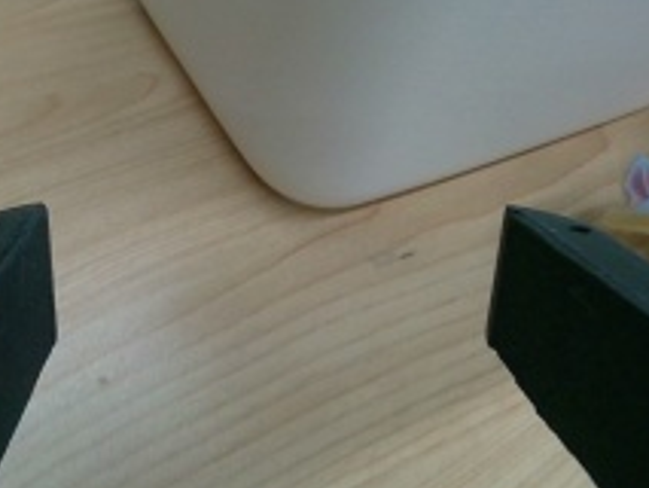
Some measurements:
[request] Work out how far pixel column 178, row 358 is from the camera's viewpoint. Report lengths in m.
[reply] 0.200 metres from the camera.
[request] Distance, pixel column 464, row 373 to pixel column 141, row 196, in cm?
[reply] Roughly 12.4 centimetres in a straight line.
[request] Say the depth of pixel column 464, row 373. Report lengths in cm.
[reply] Approximately 23.0 centimetres.
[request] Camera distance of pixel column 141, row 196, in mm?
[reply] 228 millimetres or so.
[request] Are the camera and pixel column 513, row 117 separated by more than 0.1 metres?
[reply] Yes
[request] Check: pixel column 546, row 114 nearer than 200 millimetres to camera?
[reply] No
